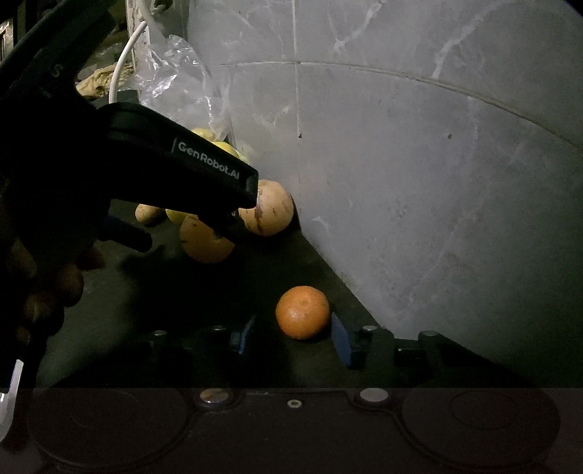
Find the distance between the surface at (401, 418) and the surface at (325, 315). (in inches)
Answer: ~4.2 in
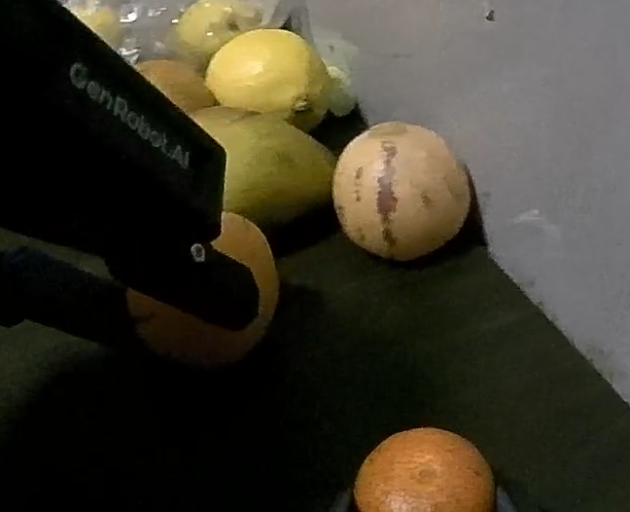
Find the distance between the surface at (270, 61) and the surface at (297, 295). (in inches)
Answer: ~4.5 in
